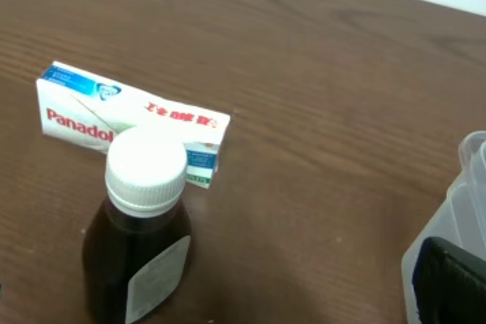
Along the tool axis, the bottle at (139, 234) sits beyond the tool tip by 6.1 cm.
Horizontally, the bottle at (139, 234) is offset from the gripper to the left.
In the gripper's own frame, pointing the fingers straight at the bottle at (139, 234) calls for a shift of 2.1 cm left and 4.7 cm down.
